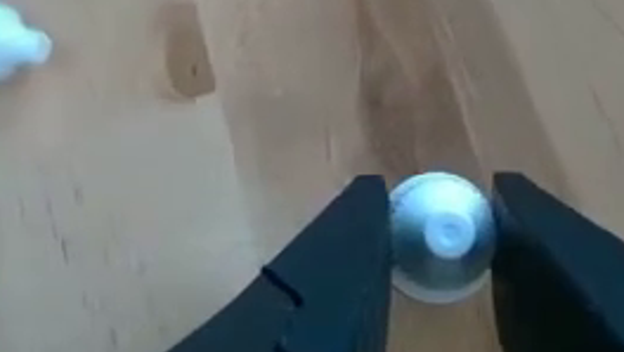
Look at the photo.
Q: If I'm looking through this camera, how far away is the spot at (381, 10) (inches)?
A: 6 in.
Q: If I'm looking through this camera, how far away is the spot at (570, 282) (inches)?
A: 3 in.
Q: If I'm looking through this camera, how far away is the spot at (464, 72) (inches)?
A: 6 in.
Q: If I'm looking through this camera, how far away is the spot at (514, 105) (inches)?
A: 5 in.
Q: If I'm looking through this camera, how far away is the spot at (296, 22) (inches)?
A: 6 in.
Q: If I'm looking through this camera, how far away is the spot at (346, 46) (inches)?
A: 6 in.
